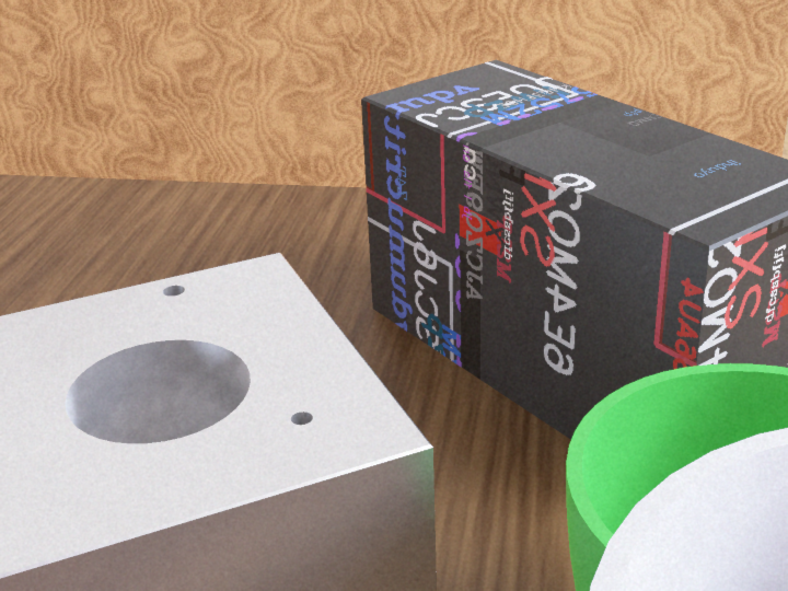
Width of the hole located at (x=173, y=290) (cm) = 0.6 centimeters
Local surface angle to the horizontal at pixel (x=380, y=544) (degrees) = 90°
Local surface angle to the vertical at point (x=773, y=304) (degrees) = 0°
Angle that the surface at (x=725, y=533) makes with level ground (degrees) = 83°
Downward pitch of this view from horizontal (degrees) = 29°
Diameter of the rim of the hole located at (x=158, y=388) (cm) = 4.1 centimeters
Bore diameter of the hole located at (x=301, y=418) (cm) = 0.5 centimeters
